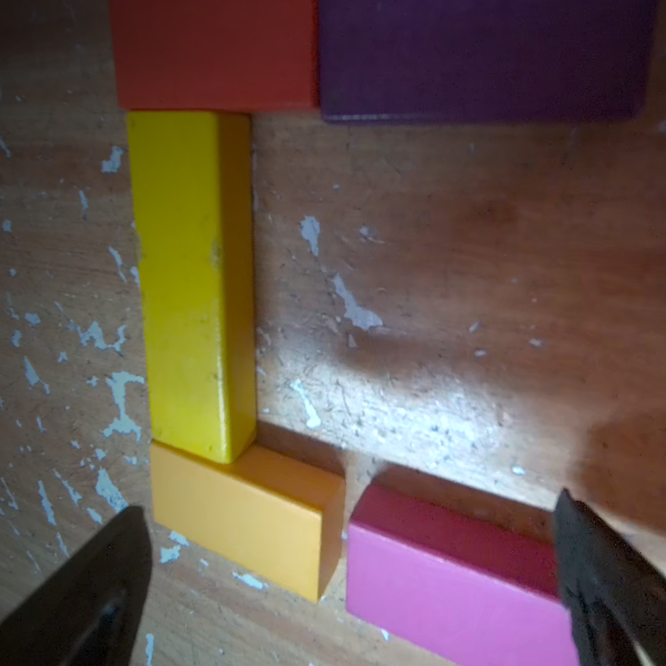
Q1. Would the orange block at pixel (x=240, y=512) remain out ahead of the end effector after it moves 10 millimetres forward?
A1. yes

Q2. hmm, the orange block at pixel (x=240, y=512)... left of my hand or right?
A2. left

